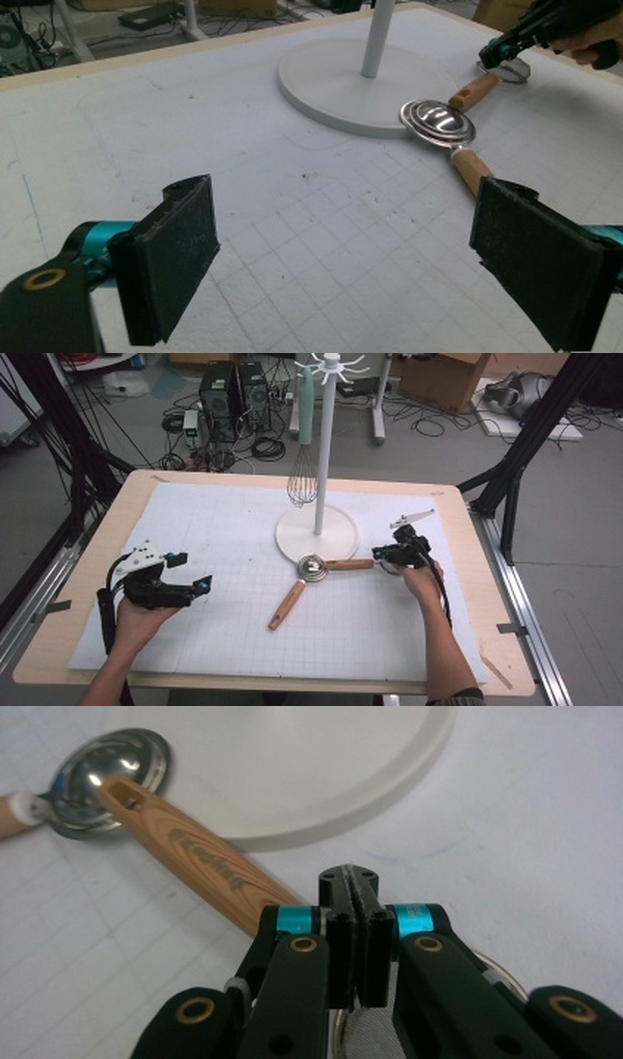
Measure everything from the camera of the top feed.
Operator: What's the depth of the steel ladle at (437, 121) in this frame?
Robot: I'd estimate 301 mm.
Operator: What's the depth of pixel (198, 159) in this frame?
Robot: I'd estimate 257 mm.
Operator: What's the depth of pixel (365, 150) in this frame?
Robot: I'd estimate 285 mm.
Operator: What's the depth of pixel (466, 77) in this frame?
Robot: I'd estimate 417 mm.
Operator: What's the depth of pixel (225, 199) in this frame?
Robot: I'd estimate 231 mm.
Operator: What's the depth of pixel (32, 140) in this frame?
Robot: I'd estimate 255 mm.
